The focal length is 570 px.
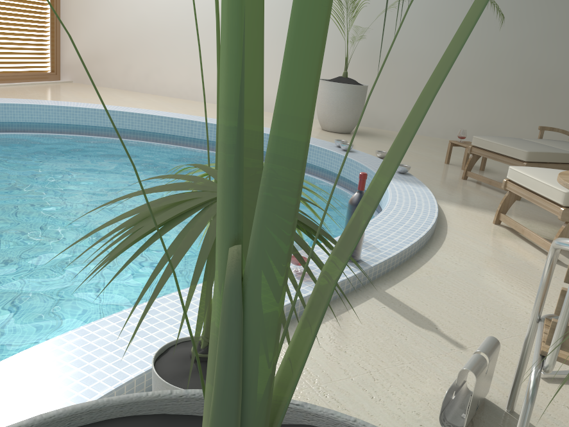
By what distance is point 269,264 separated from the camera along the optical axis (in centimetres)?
27

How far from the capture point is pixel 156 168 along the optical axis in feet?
18.2

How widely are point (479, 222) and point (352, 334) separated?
7.19 ft

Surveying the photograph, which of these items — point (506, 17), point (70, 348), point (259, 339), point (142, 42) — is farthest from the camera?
point (142, 42)

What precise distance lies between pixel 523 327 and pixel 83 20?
8.70 meters

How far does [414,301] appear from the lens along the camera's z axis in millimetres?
2600

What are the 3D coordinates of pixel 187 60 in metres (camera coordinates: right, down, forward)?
(-1.51, -2.39, 8.90)

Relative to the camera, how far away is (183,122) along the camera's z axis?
6596mm

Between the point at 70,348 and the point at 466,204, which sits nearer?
the point at 70,348

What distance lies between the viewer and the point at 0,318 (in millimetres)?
2534

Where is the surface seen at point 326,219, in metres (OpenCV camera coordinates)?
(0.34, 0.05, 4.59)

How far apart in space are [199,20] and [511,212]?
6.01m

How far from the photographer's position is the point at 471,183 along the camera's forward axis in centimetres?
537

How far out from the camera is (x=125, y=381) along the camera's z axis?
5.34 ft

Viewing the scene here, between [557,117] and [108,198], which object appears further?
[557,117]

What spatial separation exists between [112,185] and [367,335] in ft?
10.4

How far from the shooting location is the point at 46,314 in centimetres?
261

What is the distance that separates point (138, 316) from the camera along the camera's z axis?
6.57 feet

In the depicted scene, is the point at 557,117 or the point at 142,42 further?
the point at 142,42

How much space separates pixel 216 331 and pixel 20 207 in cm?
410

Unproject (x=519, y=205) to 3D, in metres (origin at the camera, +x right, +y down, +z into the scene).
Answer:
(1.95, -0.06, 4.71)

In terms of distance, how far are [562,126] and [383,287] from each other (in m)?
6.28

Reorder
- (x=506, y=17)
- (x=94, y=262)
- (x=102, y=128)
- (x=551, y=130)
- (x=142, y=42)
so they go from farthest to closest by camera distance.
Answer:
(x=142, y=42) > (x=506, y=17) > (x=102, y=128) > (x=551, y=130) > (x=94, y=262)
